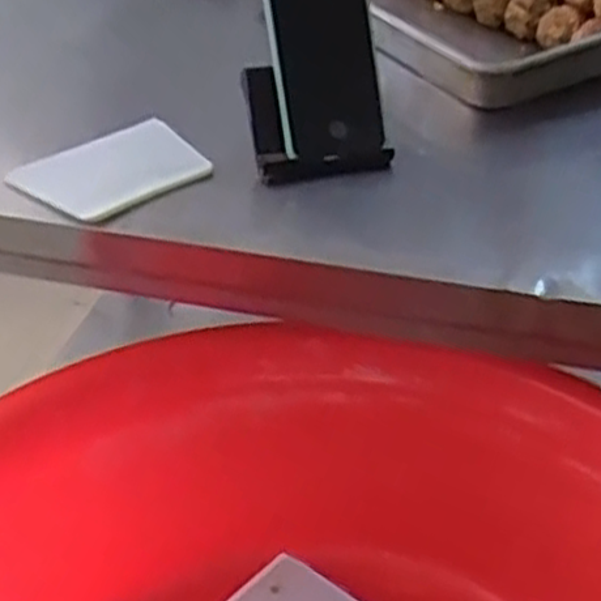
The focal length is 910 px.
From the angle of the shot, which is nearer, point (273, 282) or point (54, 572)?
point (273, 282)

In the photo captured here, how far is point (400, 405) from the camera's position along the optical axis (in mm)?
725

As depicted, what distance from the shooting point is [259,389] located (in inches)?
28.53

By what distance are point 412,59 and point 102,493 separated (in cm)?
45.4

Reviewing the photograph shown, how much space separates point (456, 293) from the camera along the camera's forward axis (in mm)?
578

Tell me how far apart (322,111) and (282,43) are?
2.15 inches

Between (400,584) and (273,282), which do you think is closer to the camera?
(273,282)

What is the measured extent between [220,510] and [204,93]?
1.082 feet

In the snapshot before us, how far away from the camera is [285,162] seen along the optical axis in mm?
667

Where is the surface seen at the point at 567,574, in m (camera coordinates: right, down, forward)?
(0.203, 0.208, 0.686)

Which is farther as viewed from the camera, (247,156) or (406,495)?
(406,495)

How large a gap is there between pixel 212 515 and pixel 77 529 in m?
0.110

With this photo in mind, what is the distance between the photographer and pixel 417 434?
731mm

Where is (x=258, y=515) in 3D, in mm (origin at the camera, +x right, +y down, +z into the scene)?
(-35, 178, 749)

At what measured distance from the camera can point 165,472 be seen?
72.5 centimetres

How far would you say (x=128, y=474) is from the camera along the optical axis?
0.715m

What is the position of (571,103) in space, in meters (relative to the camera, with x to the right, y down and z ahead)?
(0.234, -0.169, 0.802)

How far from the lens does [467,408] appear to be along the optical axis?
2.329ft

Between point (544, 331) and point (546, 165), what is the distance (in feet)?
0.785

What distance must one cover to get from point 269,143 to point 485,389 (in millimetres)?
246

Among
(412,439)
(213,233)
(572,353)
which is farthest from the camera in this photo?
(412,439)

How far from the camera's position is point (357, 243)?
0.638m

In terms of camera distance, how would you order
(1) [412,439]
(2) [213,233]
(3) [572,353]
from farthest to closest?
1. (1) [412,439]
2. (2) [213,233]
3. (3) [572,353]
